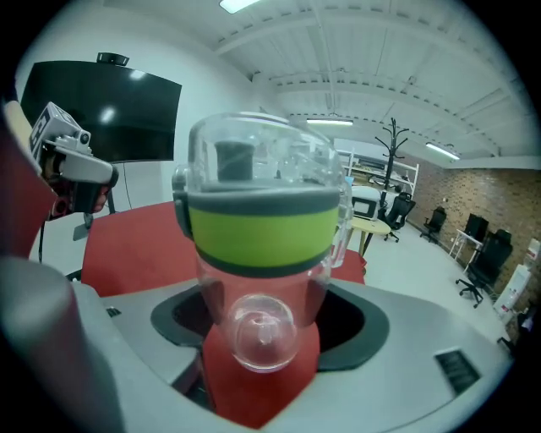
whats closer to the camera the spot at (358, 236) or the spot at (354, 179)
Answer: Of the spot at (358, 236) and the spot at (354, 179), the shallower in depth is the spot at (358, 236).
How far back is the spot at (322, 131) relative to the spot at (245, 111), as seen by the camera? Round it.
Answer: The spot at (322, 131) sits deeper in the scene than the spot at (245, 111), by 1.9m.
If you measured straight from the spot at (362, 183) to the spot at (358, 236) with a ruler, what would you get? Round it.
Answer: The 3D distance between the spot at (362, 183) and the spot at (358, 236) comes to 1.8m.
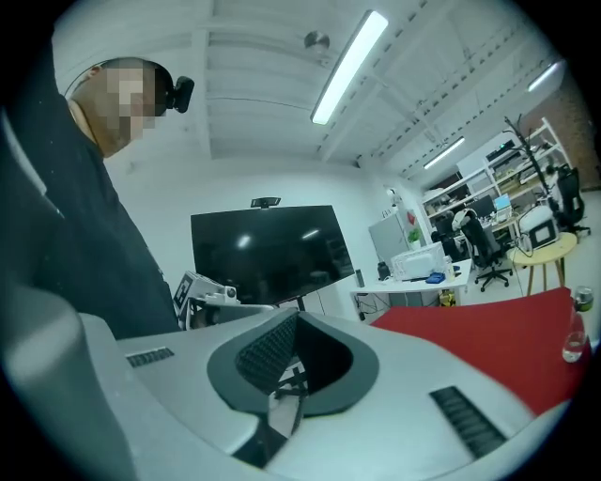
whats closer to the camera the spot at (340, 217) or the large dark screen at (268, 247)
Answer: Of the spot at (340, 217) and the large dark screen at (268, 247), the shallower in depth is the large dark screen at (268, 247).
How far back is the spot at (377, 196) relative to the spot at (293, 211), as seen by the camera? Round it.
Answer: The spot at (377, 196) sits deeper in the scene than the spot at (293, 211), by 1.1m.
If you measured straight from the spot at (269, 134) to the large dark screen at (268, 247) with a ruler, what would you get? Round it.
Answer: The 3D distance between the spot at (269, 134) and the large dark screen at (268, 247) comes to 1.6m.
